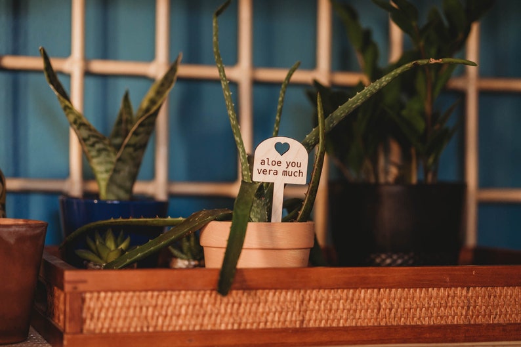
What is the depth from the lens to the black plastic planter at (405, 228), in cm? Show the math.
Opposite edges: (329, 222), (463, 222)
Real size across the line of sight ~ 15.2 cm
Size in pixels = 463 - 329 = 134 px
Focal length ~ 1160 px
Distance = focal length * real size / size in pixels = 1160 * 15.2 / 134 = 131.6 cm
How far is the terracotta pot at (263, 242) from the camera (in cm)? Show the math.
Opposite edges: (200, 244), (314, 244)
Real size across the line of sight ~ 11.0 cm
Size in pixels = 314 - 200 = 114 px
Distance = focal length * real size / size in pixels = 1160 * 11.0 / 114 = 111.9 cm
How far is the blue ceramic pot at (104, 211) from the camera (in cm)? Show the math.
Opposite edges: (61, 229), (163, 230)
Real size across the line of sight ~ 11.1 cm
Size in pixels = sqrt((163 - 61)**2 + (230 - 229)**2) = 102 px
Distance = focal length * real size / size in pixels = 1160 * 11.1 / 102 = 126.2 cm
